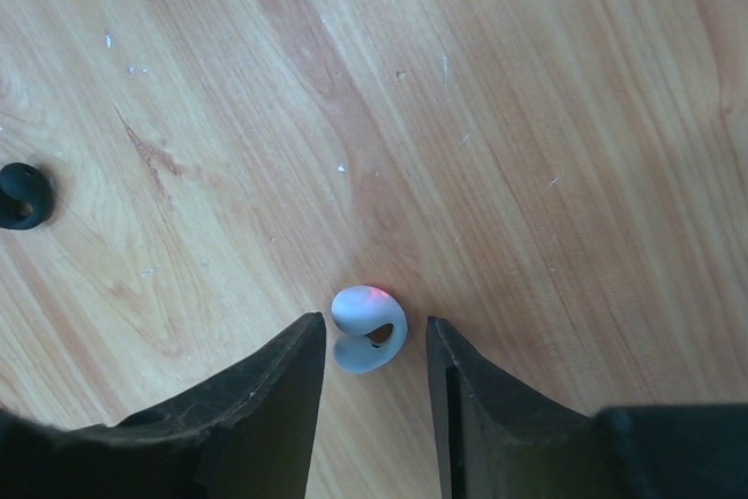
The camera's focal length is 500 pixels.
How far must I translate sideways so my jaws align with the black earbud at (8, 201)? Report lengths in centimetres. Return JSON. Count left as positive.
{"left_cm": 12.8}
How far must I translate sideways so my jaws align with the white earbud at (369, 310)? Report lengths in centimetres. Return JSON. Count left as positive.
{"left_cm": 0.2}
Along the viewing direction, how far away is the black earbud at (8, 201)? Report lengths in centimetres. Return JSON.
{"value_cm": 16.9}
Estimate how far from the lens the white earbud at (369, 310) is. Report lengths in centimetres. Return JSON.
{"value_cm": 14.8}
